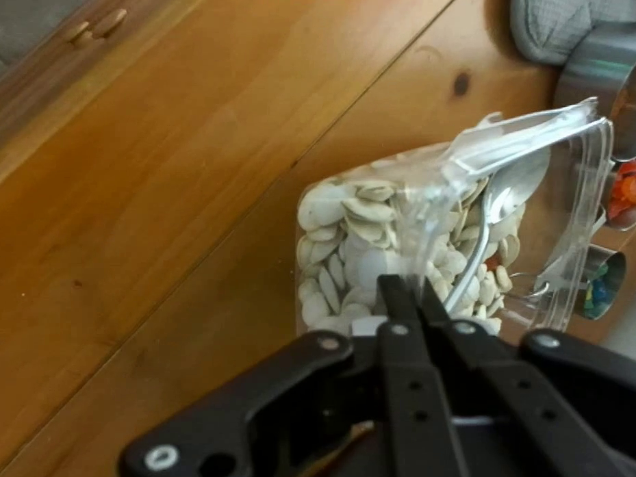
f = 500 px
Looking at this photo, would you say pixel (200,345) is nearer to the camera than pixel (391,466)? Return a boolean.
False
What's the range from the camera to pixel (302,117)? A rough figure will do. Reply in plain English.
Pixel (302,117) has a depth from the camera of 241mm.
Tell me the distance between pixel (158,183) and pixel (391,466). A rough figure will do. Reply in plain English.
Pixel (158,183) and pixel (391,466) are 167mm apart.
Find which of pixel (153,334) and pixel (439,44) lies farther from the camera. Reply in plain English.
Looking at pixel (153,334) and pixel (439,44), the one further back is pixel (439,44).
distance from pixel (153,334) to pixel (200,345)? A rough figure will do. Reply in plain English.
The actual distance between pixel (153,334) and pixel (200,345) is close to 26mm.
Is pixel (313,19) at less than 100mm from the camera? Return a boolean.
False
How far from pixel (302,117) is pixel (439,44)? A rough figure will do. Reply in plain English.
In the real scene, pixel (439,44) and pixel (302,117) are separated by 93mm, point to point.
